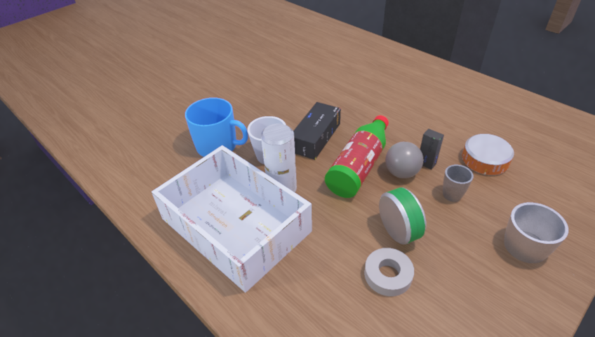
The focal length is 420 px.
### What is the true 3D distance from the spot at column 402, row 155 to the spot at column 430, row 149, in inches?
2.6 inches

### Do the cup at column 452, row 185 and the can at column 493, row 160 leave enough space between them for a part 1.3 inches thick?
yep

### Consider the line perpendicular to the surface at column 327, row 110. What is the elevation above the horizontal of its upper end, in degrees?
90°

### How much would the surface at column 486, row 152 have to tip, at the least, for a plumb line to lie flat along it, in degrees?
90°

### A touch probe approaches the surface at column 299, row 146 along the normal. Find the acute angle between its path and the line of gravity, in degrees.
90°

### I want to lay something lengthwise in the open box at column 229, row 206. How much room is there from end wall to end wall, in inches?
7.8 inches

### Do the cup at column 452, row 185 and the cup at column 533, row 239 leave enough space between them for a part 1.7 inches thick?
yep

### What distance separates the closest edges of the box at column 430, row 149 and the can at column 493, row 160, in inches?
2.0 inches

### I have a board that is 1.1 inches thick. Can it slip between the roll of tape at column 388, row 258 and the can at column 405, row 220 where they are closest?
nope

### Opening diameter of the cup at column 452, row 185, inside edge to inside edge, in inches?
1.6 inches

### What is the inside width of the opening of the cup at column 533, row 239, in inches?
2.7 inches

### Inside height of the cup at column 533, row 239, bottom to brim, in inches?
2.2 inches

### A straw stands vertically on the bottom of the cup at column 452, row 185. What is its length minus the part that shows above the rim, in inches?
1.9 inches

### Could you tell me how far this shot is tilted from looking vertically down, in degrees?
46°

